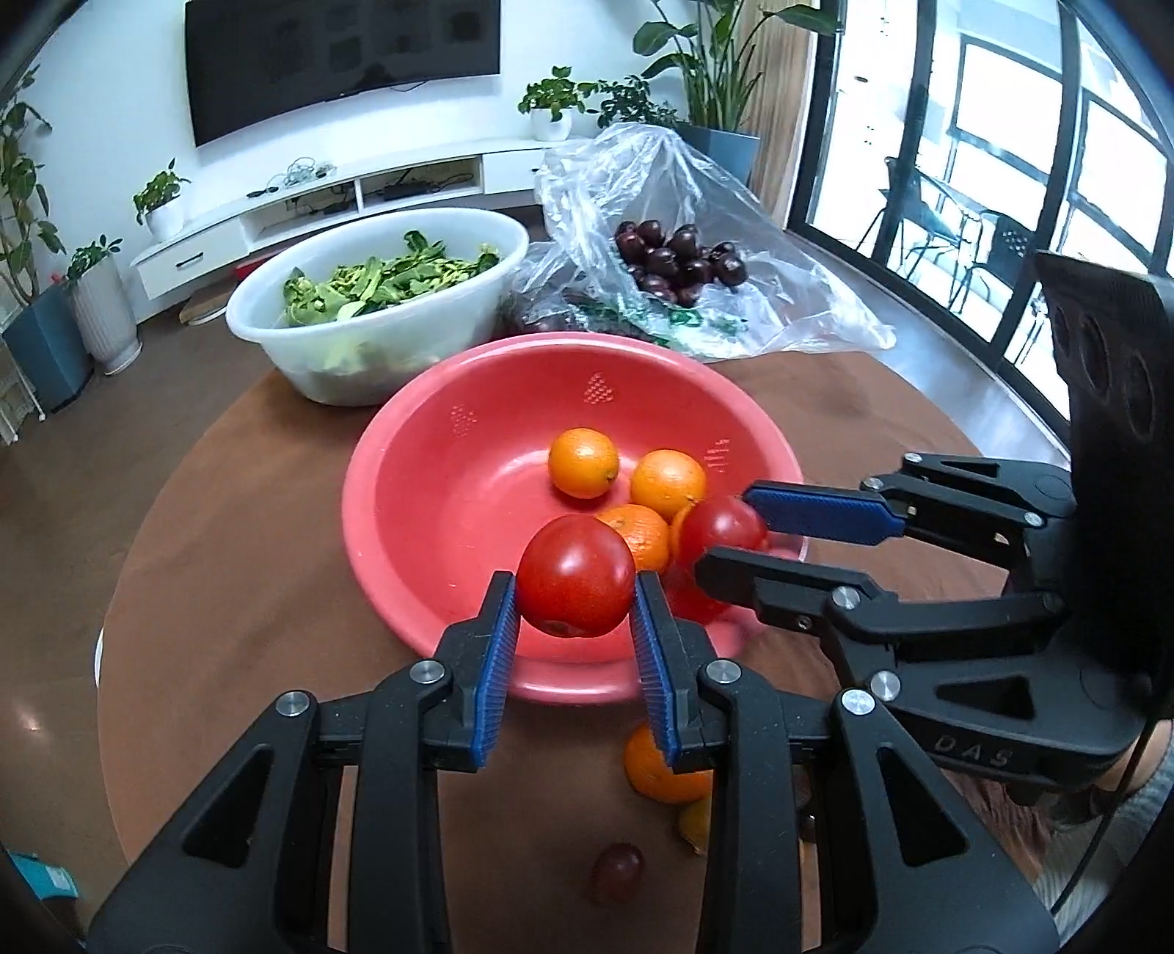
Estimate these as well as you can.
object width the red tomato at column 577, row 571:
3.0 centimetres
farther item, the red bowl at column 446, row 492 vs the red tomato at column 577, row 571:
the red bowl
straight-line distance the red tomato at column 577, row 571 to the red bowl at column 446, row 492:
13.6 centimetres
